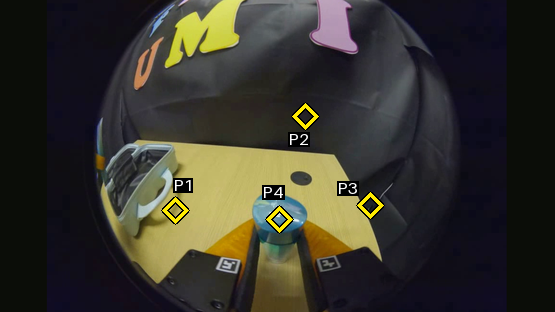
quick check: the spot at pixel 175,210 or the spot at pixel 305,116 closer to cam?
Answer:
spot at pixel 175,210
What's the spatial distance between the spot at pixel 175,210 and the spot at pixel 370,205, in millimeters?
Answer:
960
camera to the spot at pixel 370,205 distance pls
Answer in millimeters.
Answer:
782
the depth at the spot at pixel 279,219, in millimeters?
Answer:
98
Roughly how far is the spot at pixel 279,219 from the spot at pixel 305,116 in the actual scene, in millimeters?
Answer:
518
